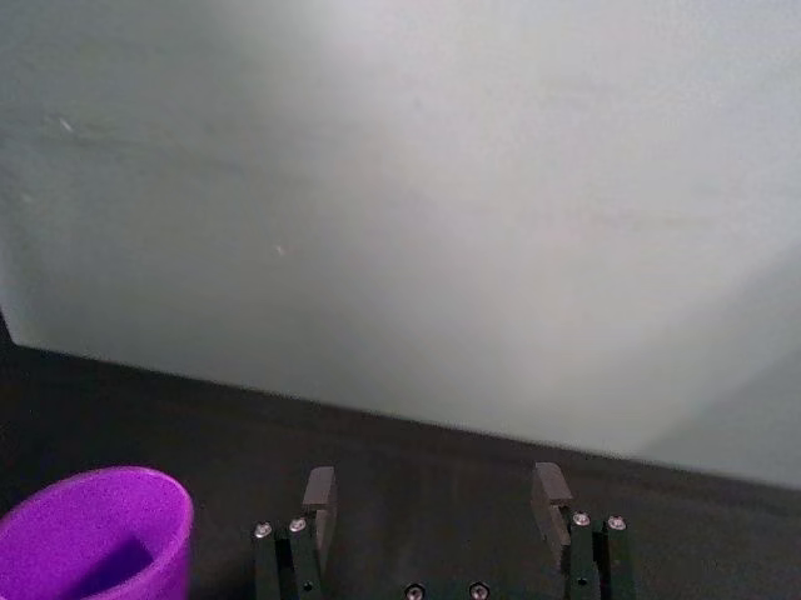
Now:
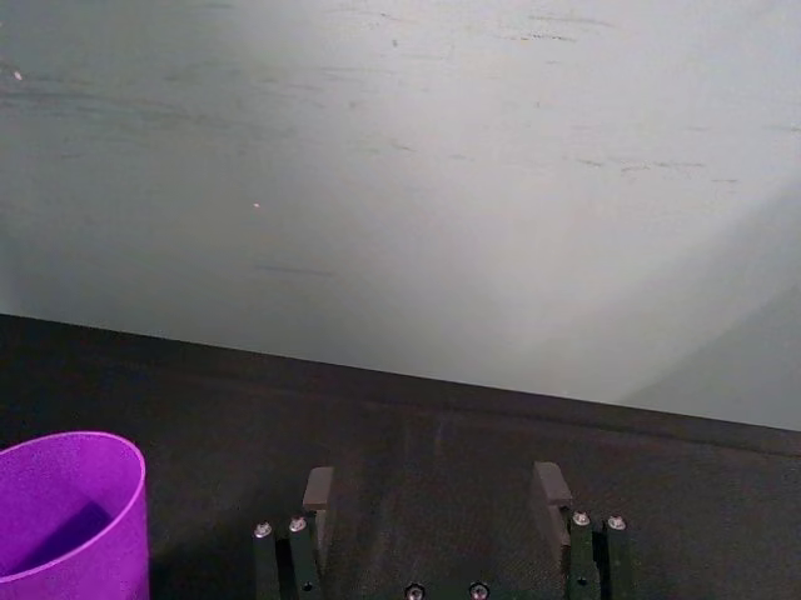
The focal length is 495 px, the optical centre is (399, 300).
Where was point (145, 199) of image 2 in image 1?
[172, 239]
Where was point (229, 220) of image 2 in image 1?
[251, 262]
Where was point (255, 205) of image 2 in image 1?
[277, 249]
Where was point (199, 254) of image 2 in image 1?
[220, 293]
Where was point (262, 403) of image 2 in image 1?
[281, 443]
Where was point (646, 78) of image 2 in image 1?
[656, 141]
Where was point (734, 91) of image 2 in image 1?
[740, 157]
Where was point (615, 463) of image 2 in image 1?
[628, 517]
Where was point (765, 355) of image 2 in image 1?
[779, 413]
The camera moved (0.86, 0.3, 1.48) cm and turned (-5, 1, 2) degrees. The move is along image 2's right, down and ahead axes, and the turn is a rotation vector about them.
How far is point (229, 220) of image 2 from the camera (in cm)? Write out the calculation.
Match in image 1: (251, 262)
Lens distortion: small
Without the rotation = (251, 262) rotated by (5, -1, -2) degrees = (238, 223)
Disparity in x = 238 - 229 = 9 px, too small to triangulate
Depth ≈ 69.2 cm
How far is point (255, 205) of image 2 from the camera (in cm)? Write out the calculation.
Match in image 1: (277, 249)
Lens distortion: small
Without the rotation = (277, 249) rotated by (5, -1, -2) degrees = (264, 209)
Disparity in x = 264 - 255 = 9 px, too small to triangulate
Depth ≈ 67.7 cm
